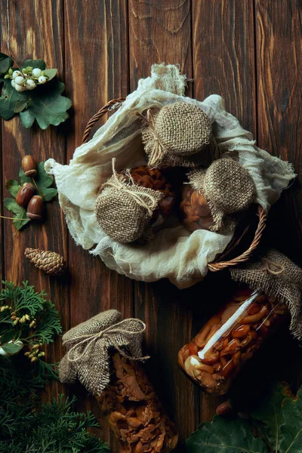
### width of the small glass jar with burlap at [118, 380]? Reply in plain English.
Measured across, the small glass jar with burlap at [118, 380] comes to 0.072m.

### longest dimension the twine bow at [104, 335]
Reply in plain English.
In the real world, the longest dimension of the twine bow at [104, 335] is about 0.088m.

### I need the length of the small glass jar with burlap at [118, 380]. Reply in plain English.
Lengthwise, the small glass jar with burlap at [118, 380] comes in at around 0.165m.

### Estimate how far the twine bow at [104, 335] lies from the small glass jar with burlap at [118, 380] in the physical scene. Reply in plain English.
The distance of the small glass jar with burlap at [118, 380] from the twine bow at [104, 335] is about 0.054m.

